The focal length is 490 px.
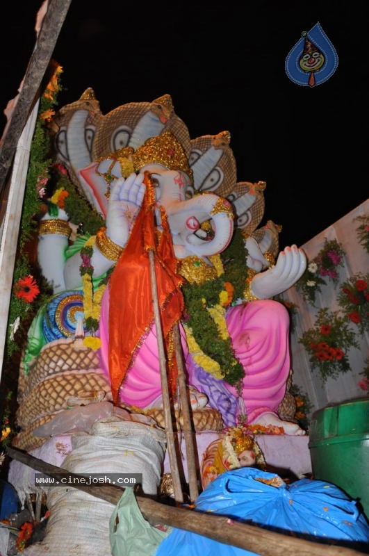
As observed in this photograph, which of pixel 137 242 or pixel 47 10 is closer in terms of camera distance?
pixel 47 10

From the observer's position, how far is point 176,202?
410 centimetres

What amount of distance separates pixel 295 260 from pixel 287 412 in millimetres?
1238

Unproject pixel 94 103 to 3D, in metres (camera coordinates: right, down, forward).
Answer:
(-0.78, -1.50, 4.21)

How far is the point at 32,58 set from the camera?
76.2 inches

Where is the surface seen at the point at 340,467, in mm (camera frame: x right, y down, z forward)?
(731, 885, 2295)

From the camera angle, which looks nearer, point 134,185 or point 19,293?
point 19,293

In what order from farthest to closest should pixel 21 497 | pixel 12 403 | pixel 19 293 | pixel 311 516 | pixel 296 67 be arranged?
pixel 296 67, pixel 12 403, pixel 21 497, pixel 19 293, pixel 311 516

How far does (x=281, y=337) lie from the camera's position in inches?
149

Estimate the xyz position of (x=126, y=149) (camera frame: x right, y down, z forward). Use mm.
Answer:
(-501, -1114, 4266)

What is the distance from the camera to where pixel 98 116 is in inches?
171

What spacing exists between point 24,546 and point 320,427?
5.40ft

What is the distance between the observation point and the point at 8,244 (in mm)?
2203

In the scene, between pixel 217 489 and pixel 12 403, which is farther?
pixel 12 403

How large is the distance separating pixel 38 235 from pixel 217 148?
1.93m

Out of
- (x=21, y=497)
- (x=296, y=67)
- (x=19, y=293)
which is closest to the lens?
(x=19, y=293)

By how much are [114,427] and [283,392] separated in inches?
70.4

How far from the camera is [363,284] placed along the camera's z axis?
4609 mm

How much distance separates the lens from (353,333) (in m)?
4.64

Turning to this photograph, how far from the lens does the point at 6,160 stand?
2240 mm

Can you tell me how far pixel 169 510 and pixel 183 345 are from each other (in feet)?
6.74

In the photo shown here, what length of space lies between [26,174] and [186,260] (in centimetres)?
189

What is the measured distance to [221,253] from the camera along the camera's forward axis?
4.53m
